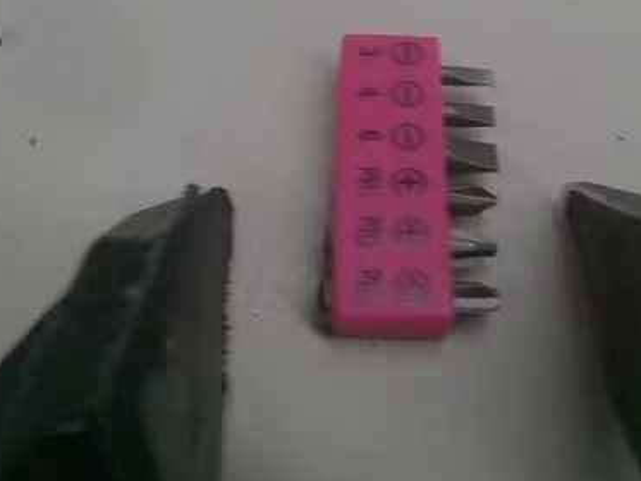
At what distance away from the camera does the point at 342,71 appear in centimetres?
10.2

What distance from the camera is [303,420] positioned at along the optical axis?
0.09 m

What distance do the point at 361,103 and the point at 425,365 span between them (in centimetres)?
3.9

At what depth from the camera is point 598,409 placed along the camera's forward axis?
0.304ft

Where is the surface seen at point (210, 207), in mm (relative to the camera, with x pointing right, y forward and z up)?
(-15, 94, 5)

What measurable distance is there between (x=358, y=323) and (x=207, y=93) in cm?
4.9

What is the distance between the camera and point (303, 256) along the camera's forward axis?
4.04 inches

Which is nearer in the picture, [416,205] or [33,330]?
[33,330]

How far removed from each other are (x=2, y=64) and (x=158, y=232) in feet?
0.21

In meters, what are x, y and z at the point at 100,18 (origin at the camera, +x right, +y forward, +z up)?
(-0.039, 0.119, 0.040)

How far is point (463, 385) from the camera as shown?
95mm

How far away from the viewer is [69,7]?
0.12 m

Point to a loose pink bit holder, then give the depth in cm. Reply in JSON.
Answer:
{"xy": [396, 184], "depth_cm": 9.6}

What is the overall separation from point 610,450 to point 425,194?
0.135ft

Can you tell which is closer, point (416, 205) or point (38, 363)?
point (38, 363)

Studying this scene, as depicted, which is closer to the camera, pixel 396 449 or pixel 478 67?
pixel 396 449

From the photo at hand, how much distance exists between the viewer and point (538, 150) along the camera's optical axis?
11.0 cm

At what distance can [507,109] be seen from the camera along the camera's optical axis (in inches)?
4.40
